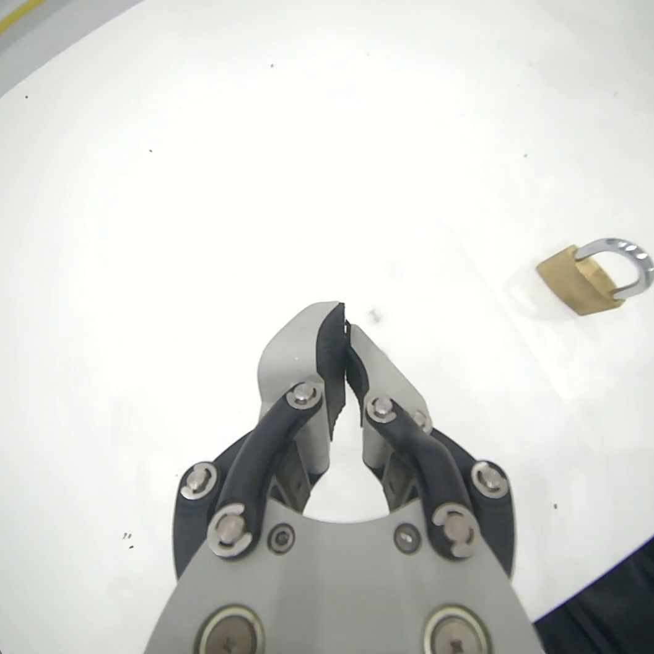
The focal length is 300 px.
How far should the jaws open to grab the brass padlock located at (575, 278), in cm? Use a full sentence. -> The breadth of the brass padlock located at (575, 278) is about 5.5 cm.
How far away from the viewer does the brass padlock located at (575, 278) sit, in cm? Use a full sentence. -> From where the picture was taken, the brass padlock located at (575, 278) is about 17.1 cm away.
